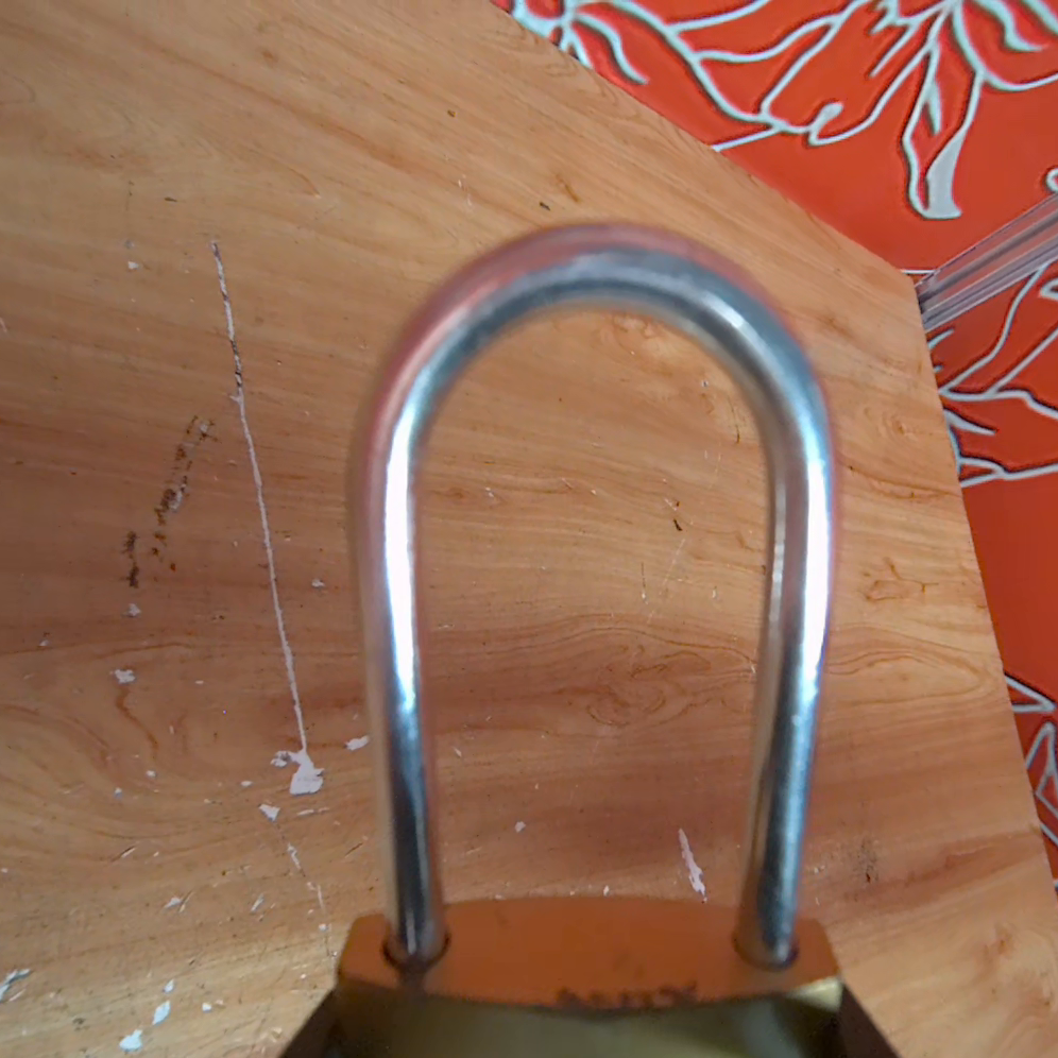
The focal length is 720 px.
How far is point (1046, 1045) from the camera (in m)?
0.472
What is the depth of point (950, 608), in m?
0.535
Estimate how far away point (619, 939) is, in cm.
8.4
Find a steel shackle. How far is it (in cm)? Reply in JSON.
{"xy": [573, 268], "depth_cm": 6.6}
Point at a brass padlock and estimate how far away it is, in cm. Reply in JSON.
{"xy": [579, 1046], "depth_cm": 7.6}
